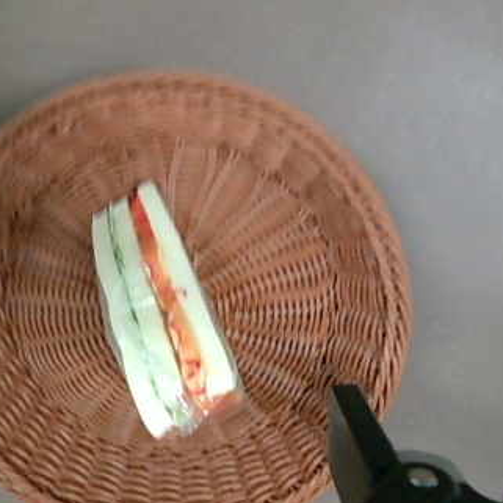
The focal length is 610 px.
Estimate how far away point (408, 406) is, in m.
0.425
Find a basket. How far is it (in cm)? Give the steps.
Location: (39, 279)
Edge pixels: (12, 493), (310, 121)
Apparent span = sqrt((310 - 12)^2 + (493 - 121)^2) = 477 px
Physical span ≈ 29.3 cm
Depth = focal length * physical span / apparent span = 610 * 29.3 / 477 = 37.5 cm
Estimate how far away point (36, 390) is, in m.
0.411
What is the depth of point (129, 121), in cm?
37.3
